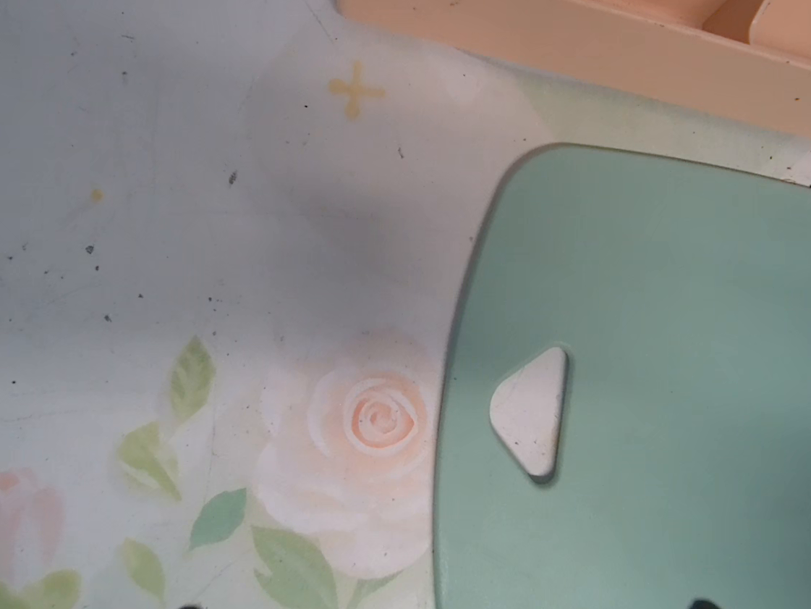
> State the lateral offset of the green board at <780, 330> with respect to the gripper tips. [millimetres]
164 millimeters to the right.
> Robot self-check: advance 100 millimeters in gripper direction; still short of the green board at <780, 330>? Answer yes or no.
Yes.
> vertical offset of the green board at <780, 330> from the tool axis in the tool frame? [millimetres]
27 millimeters down.
